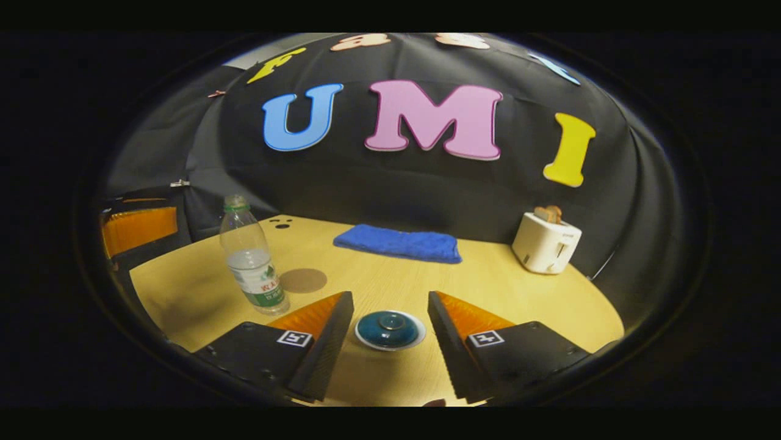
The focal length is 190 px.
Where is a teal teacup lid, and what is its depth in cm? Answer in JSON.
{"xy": [388, 329], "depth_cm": 18.6}
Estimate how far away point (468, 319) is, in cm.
9.7
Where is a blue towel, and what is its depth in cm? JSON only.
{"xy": [429, 246], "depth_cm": 49.8}
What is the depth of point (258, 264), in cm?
17.6
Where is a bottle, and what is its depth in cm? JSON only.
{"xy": [242, 237], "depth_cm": 15.8}
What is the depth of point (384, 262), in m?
0.428
